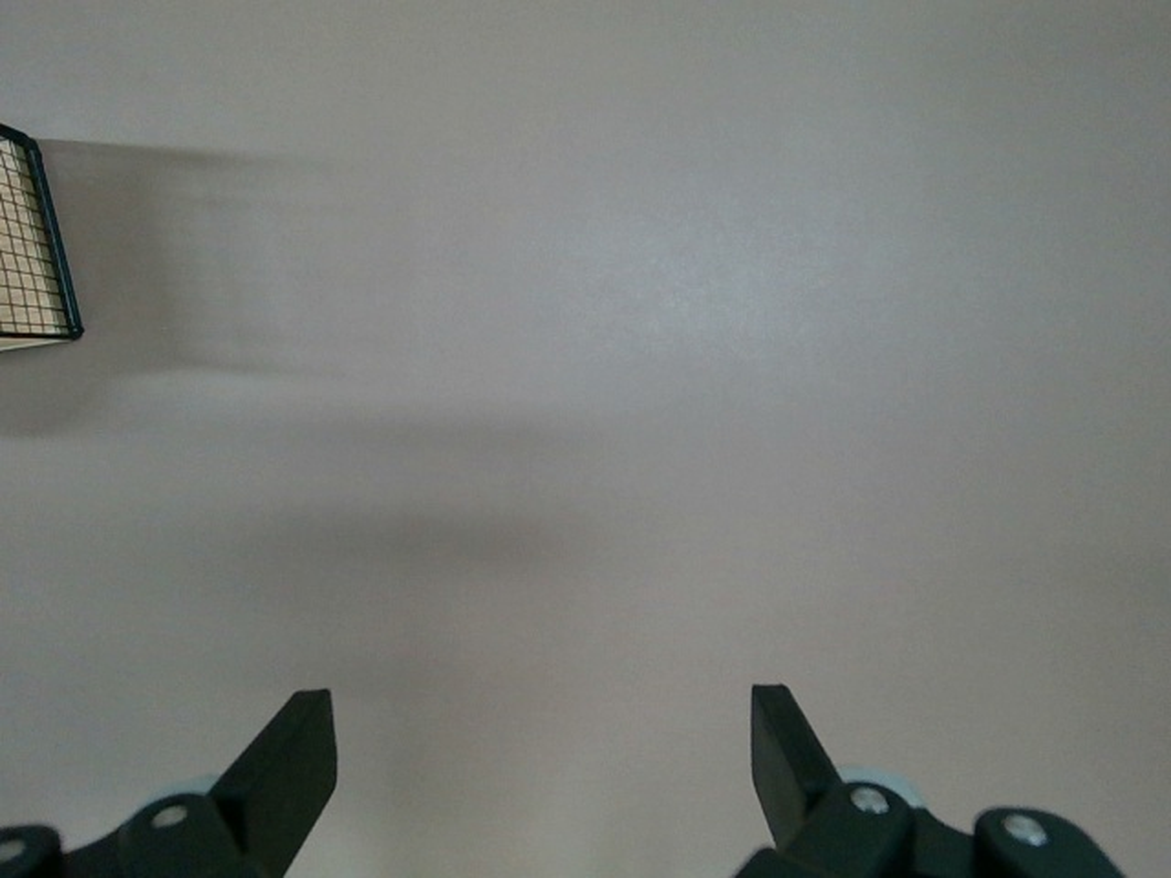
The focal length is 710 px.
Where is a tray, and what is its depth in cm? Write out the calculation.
Position in the image: (37, 238)
Endpoints: (41, 152), (41, 344)
Size in the image = 344 - 152 = 192 px
Physical size: about 15.4 cm
Depth = focal length * physical size / size in the image = 710 * 15.4 / 192 = 56.9 cm
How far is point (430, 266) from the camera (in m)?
0.560
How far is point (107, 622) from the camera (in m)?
0.602
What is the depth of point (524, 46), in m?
0.537
